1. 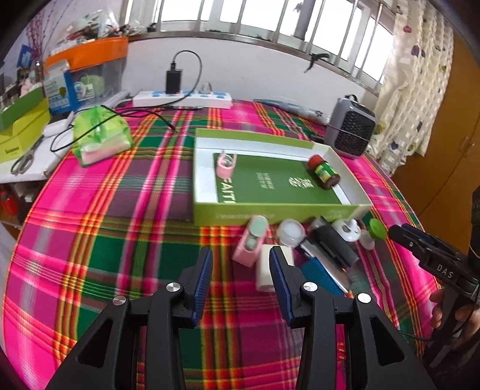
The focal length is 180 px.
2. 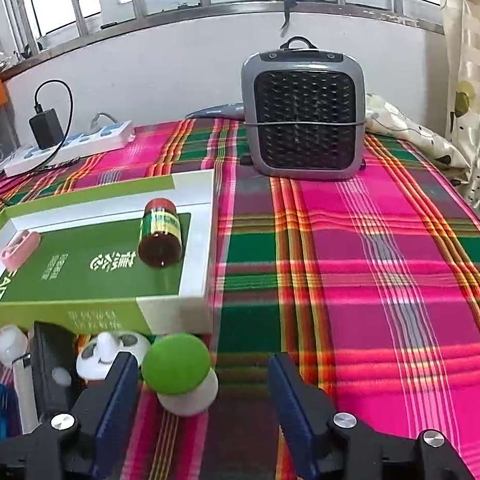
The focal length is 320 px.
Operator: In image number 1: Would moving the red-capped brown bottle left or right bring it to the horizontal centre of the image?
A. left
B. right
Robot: A.
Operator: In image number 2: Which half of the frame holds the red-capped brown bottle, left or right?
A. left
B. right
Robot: A.
